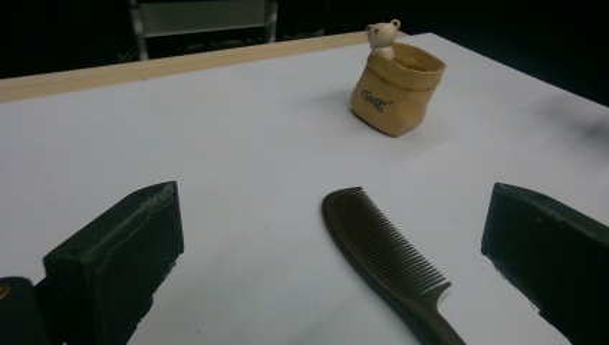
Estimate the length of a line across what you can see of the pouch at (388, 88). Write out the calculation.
True size ≈ 10.0 cm
Endpoints: (371, 126), (408, 45)
Apparent size = √((408 - 371)² + (126 - 45)²) = 89 px
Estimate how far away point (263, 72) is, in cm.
41.8
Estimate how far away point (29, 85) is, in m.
0.356
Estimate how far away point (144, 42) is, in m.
1.467
